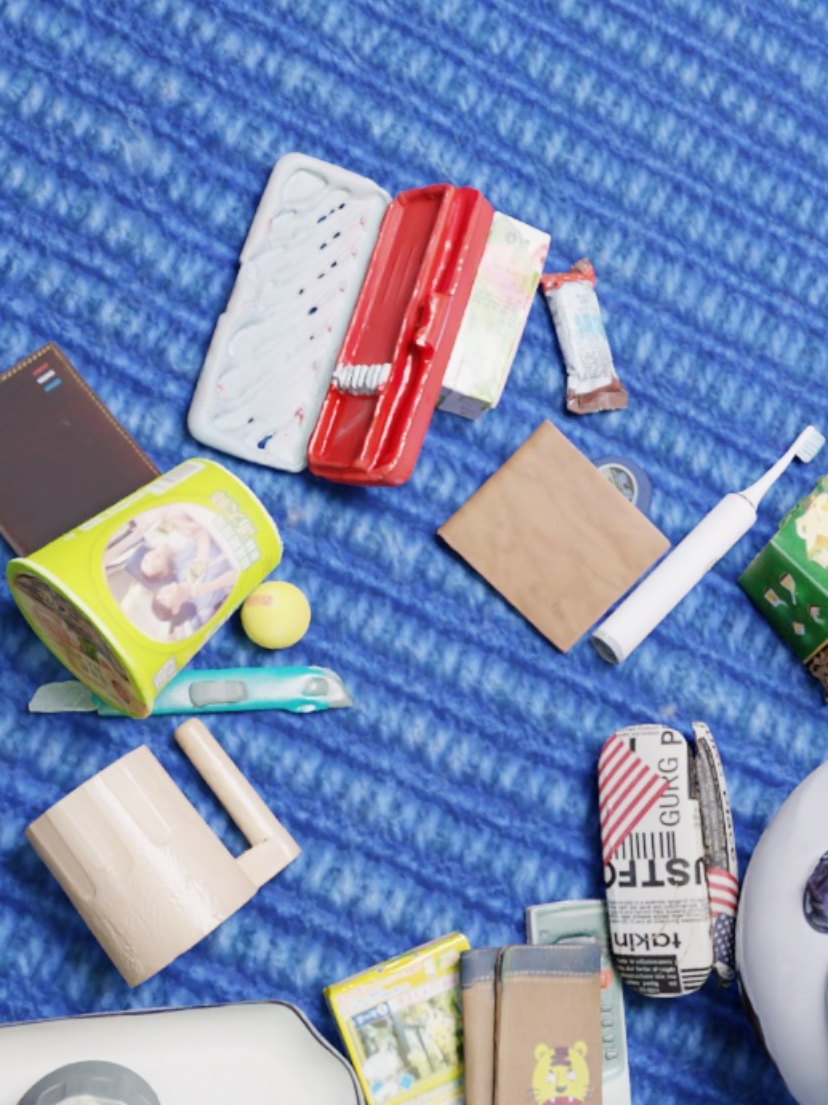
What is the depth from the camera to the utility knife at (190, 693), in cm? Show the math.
Edge pixels: (32, 695), (345, 687)
True span across the view: about 18.4 cm
Span in the image = sqrt((345 - 32)^2 + (695 - 687)^2) = 313 px
Focal length: about 1470 px
Distance from the camera = focal length * true span / span in the image = 1470 * 18.4 / 313 = 86.4 cm
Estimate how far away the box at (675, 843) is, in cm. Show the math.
Edge pixels: (659, 725), (678, 997)
True span across the view: about 16.9 cm
Span in the image = sqrt((678 - 659)^2 + (997 - 725)^2) = 273 px
Distance from the camera = focal length * true span / span in the image = 1470 * 16.9 / 273 = 91.0 cm
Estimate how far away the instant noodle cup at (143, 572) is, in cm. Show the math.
Edge pixels: (225, 468), (60, 661)
True span across the view: about 14.4 cm
Span in the image = sqrt((225 - 60)^2 + (661 - 468)^2) = 254 px
Distance from the camera = focal length * true span / span in the image = 1470 * 14.4 / 254 = 83.3 cm
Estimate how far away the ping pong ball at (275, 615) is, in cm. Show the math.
Edge pixels: (239, 614), (311, 614)
True span across the view: about 4.3 cm
Span in the image = 311 - 239 = 72 px
Distance from the camera = focal length * true span / span in the image = 1470 * 4.3 / 72 = 87.8 cm
